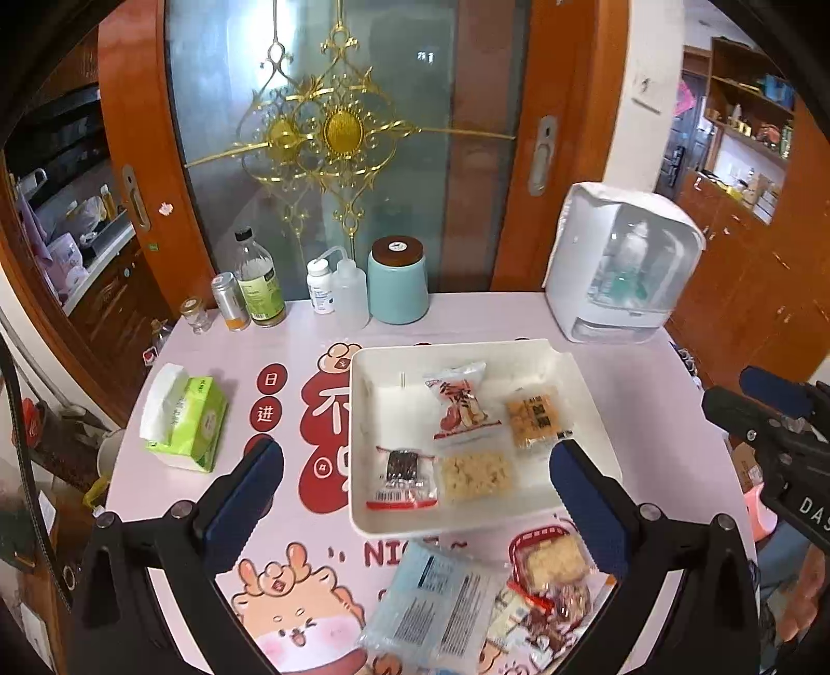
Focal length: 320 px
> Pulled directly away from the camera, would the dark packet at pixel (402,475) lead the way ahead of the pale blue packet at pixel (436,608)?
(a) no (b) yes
b
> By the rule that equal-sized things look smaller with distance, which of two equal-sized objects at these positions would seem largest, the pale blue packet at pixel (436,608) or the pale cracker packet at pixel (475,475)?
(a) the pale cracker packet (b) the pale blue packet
b
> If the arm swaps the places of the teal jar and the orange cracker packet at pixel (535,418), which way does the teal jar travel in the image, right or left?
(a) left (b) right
b
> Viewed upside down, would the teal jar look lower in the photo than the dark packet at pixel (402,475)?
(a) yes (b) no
a
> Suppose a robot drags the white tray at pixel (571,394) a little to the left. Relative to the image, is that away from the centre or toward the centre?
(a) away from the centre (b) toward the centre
b
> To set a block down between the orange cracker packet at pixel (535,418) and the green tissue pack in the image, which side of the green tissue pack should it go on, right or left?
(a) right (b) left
a
